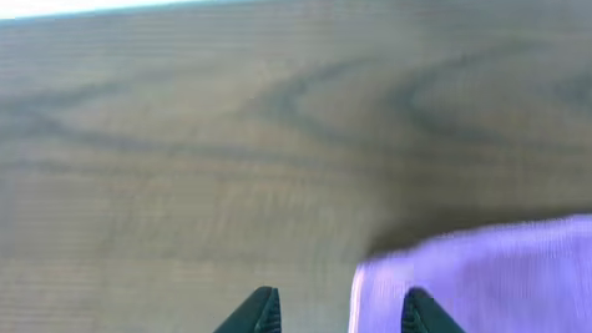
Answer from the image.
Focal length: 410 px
### Along the gripper's pointing direction, how far is the fingertip plane from the cloth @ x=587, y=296?
That'd be 9.7 cm.

### Does the cloth appear on the left or right relative to the tool tip?
Right.

